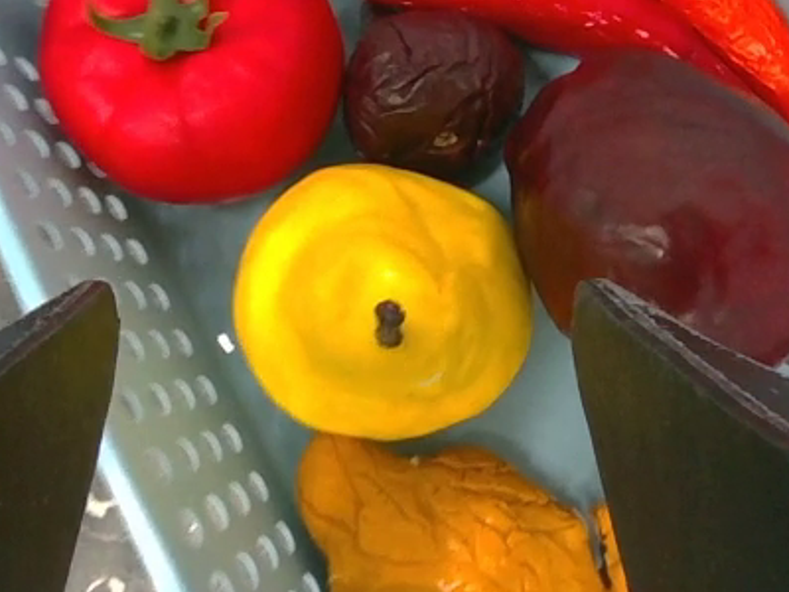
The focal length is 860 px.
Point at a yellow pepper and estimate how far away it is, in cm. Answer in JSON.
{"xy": [383, 291], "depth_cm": 17.6}
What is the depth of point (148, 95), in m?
0.209
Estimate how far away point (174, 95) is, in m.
0.208
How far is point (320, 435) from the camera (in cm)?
23.0
